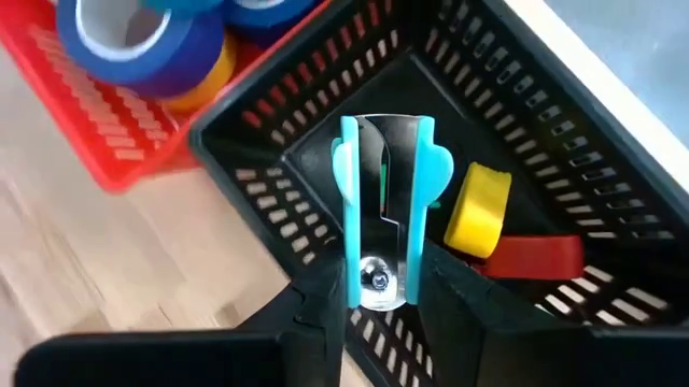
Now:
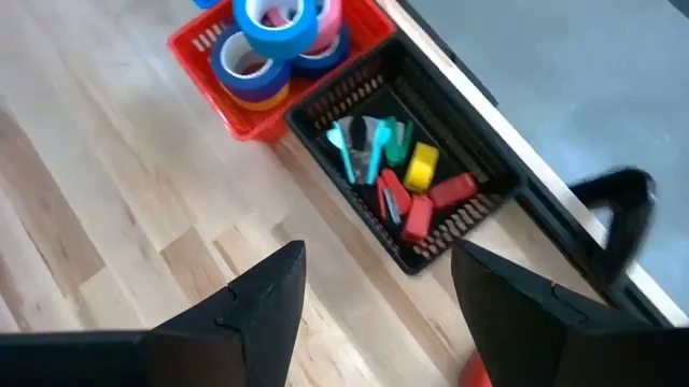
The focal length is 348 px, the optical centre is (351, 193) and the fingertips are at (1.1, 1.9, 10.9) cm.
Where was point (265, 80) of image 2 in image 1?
[162, 56]
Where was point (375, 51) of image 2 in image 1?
out of view
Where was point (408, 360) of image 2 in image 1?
out of view
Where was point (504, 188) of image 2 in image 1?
[672, 285]
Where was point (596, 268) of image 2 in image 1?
out of view
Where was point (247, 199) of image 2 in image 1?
[176, 260]
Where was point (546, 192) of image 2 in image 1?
out of view
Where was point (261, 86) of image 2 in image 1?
[156, 69]
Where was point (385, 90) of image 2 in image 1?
[405, 60]
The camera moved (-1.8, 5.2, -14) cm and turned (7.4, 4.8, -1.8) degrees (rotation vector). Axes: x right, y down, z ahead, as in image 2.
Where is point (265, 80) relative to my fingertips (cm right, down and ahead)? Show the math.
In image 1: (162, 56)
Lens distortion: small
Corrected for the turn = (162, 56) rotated by (-7.4, -4.8, 1.8) degrees = (136, 94)
Parallax in x = 136 - 265 = -129 px
Pixels from centre = 136 - 351 = -215 px
Depth = (focal length * move right - pixels from centre * move ahead) / parallax = (348 * (-1.8) - (-215) * (-14)) / (-129) = (-626.4 - 3010) / (-129) = -3636.4 / (-129) = 28.2 cm
Right of the camera = (x - centre x) * depth / focal length = (265 - 351) * 28.2 / 348 = -7.0 cm
Down from the camera = (y - centre y) * depth / focal length = (80 - 193) * 28.2 / 348 = -9.2 cm
From the fingertips = (right, down, depth) - fingertips = (-7.0, -9.2, 28.2) - (1.1, 1.9, 10.9) = (-8.1, -11.1, 17.3) cm
Would the fingertips close on that exact spot? no
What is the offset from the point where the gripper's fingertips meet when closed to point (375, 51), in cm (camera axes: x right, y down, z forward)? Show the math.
In image 1: out of view, so can't triangulate
Depth by eye ≈ 26.7 cm
Right of the camera = (x - centre x) * depth / focal length = (375 - 351) * 26.7 / 348 = 1.8 cm
Down from the camera = (y - centre y) * depth / focal length = (51 - 193) * 26.7 / 348 = -10.9 cm
From the fingertips = (right, down, depth) - fingertips = (1.8, -10.9, 26.7) - (1.1, 1.9, 10.9) = (0.7, -12.8, 15.8) cm
Would the fingertips close on that exact spot? no
